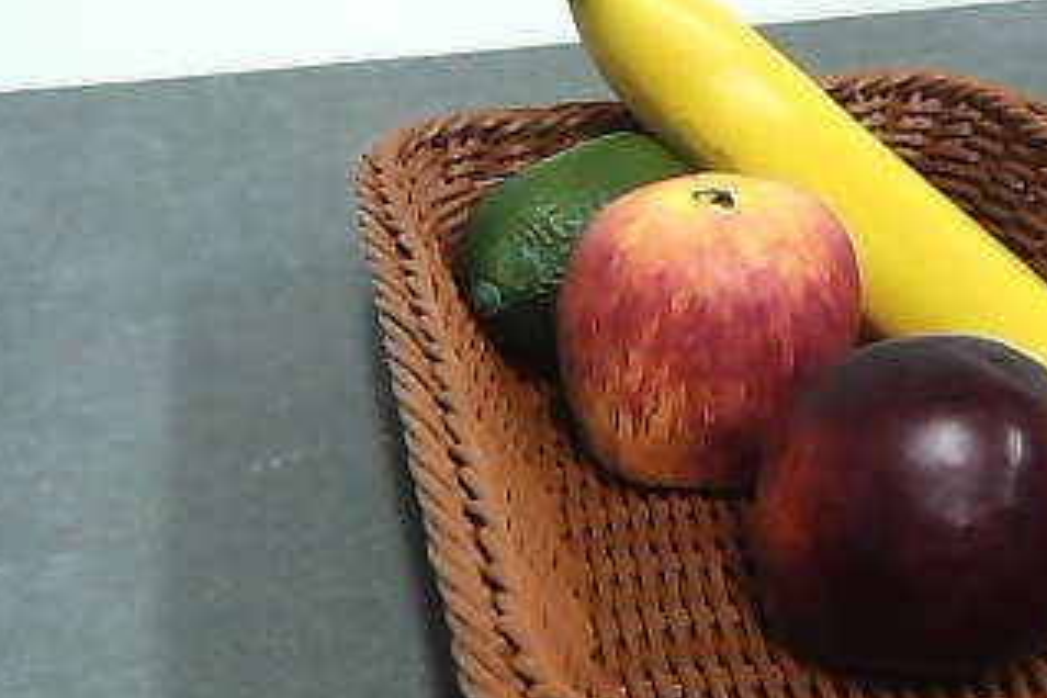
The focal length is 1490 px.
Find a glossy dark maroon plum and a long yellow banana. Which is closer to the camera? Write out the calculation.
Glossy dark maroon plum: at (926, 505), depth ≈ 26.2 cm
Long yellow banana: at (821, 153), depth ≈ 38.3 cm
Depths: 26.2 < 38.3
Closer: glossy dark maroon plum
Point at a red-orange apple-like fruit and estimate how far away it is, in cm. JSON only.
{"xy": [706, 324], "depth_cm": 32.3}
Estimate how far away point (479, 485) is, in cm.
27.3
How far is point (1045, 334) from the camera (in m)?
0.342
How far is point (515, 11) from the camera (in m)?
0.698
